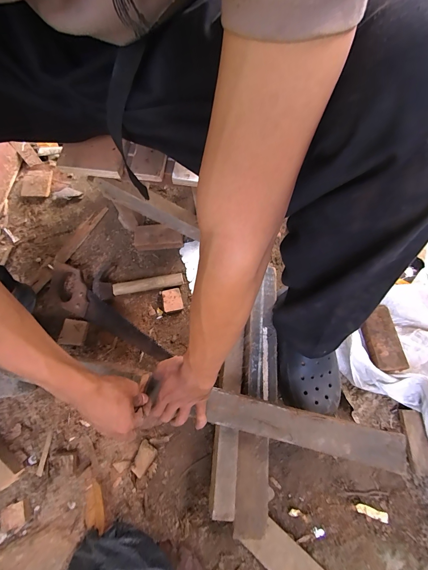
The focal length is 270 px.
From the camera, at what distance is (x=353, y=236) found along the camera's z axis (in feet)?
0.744

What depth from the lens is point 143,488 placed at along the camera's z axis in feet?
1.770

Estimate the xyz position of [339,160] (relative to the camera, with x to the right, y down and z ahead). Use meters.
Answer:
(0.081, -0.080, 0.171)

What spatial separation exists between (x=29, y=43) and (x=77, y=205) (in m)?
0.492

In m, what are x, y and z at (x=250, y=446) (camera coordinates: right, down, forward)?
(0.067, 0.301, 0.495)

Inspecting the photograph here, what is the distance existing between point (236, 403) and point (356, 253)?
335 millimetres

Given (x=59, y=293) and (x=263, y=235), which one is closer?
(x=263, y=235)

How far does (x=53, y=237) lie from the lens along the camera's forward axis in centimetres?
72.3

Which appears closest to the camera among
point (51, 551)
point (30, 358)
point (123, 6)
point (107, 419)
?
point (123, 6)

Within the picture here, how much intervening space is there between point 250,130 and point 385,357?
1.772 ft

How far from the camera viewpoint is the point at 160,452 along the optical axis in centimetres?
55.1

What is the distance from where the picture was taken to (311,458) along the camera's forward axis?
20.84 inches

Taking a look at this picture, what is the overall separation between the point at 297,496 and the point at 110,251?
0.683 m

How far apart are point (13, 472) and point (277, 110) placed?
0.748 metres

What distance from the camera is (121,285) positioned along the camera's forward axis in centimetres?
64.5

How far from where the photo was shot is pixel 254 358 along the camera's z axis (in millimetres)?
521

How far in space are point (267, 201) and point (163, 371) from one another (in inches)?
12.93

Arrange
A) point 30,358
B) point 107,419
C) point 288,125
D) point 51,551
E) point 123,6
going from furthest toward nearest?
point 51,551 > point 107,419 > point 30,358 > point 123,6 > point 288,125

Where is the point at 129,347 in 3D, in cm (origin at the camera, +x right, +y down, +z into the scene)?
(-19.8, 14.7, 62.1)

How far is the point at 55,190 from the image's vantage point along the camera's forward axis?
761mm

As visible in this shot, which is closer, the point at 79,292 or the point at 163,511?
the point at 163,511

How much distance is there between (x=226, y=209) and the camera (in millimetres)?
199

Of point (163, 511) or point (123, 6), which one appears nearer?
point (123, 6)
